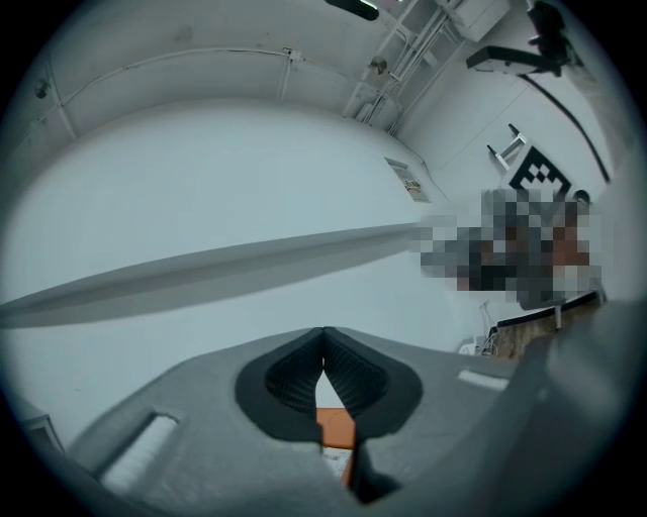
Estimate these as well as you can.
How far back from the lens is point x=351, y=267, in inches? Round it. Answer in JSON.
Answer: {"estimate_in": 32}
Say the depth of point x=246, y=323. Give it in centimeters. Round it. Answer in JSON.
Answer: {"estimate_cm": 53}
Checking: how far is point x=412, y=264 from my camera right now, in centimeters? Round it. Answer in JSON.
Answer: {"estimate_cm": 104}
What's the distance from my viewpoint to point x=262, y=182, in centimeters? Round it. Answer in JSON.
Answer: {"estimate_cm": 64}
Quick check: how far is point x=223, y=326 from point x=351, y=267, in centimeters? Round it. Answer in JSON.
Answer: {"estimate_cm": 66}
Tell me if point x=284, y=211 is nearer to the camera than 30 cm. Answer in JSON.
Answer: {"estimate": false}
